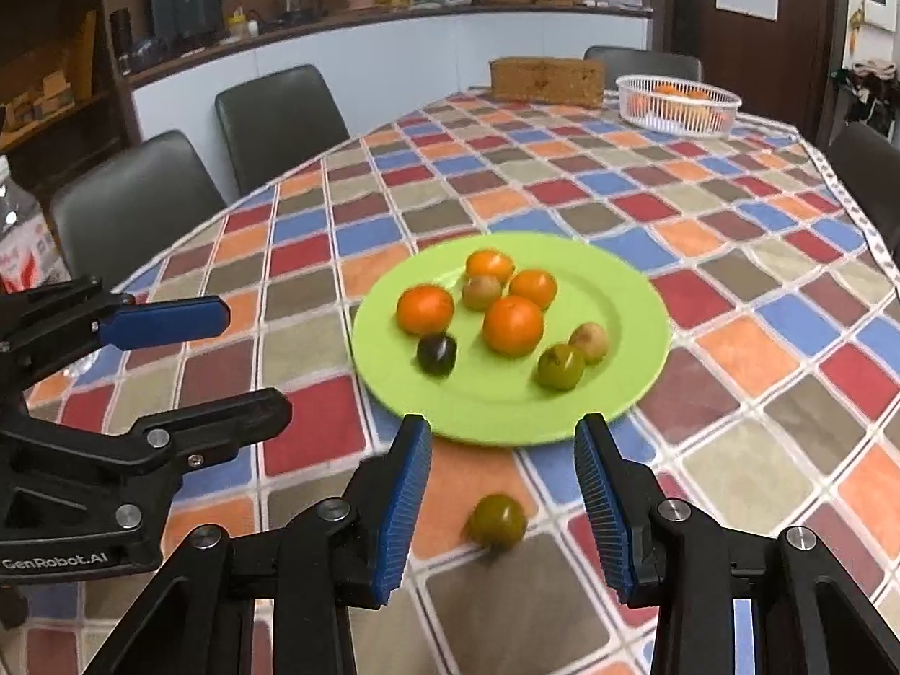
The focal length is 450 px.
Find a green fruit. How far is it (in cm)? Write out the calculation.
Location: (562, 363)
Endpoints: (538, 361), (583, 372)
Apparent size = sqrt((583 - 538)^2 + (372 - 361)^2) = 46 px
True size ≈ 2.7 cm
Distance = focal length * true size / apparent size = 450 * 2.7 / 46 = 26.4 cm
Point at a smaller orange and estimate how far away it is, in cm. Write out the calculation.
Location: (534, 285)
Endpoints: (515, 275), (555, 296)
Apparent size = sqrt((555 - 515)^2 + (296 - 275)^2) = 45 px
True size ≈ 3.2 cm
Distance = focal length * true size / apparent size = 450 * 3.2 / 45 = 32.0 cm
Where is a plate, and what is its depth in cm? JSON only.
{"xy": [490, 402], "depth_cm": 25.9}
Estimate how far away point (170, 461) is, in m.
0.091
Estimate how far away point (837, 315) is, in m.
0.322
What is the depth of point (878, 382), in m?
0.256
